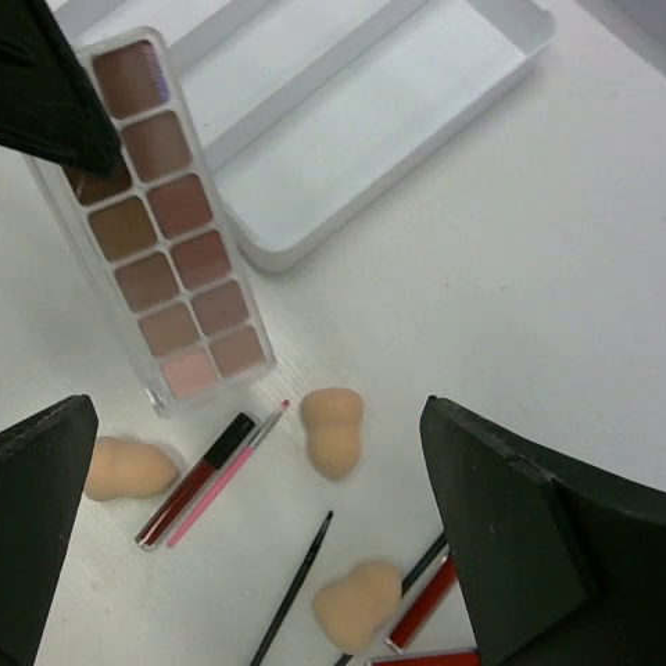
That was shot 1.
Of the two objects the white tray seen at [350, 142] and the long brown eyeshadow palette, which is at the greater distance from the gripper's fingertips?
the white tray
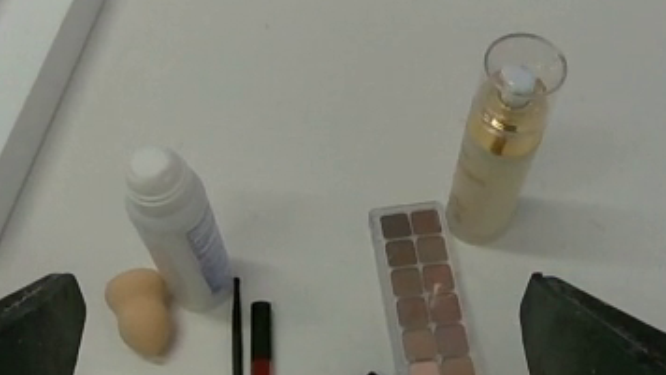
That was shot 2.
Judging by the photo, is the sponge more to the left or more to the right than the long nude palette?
left
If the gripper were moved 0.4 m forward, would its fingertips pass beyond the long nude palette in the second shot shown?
yes
